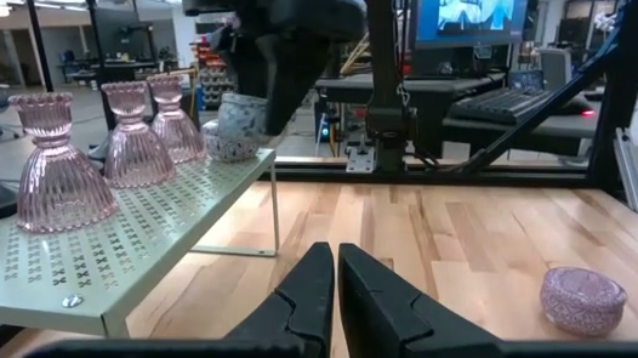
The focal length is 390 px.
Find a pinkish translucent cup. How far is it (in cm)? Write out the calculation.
Location: (66, 197)
Edge pixels: (58, 93), (68, 230)
Apparent size = sqrt((68 - 58)^2 + (230 - 93)^2) = 137 px
Actual size: about 9.8 cm
Distance from the camera = focal length * actual size / apparent size = 390 * 9.8 / 137 = 27.9 cm
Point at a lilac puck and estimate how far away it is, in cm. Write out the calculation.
Location: (582, 297)
Edge pixels: (573, 333), (590, 271)
Apparent size = sqrt((590 - 573)^2 + (333 - 271)^2) = 64 px
Actual size: about 6.2 cm
Distance from the camera = focal length * actual size / apparent size = 390 * 6.2 / 64 = 37.8 cm
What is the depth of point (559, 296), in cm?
35.5
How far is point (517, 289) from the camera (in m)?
0.43
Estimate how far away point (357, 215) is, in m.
0.64
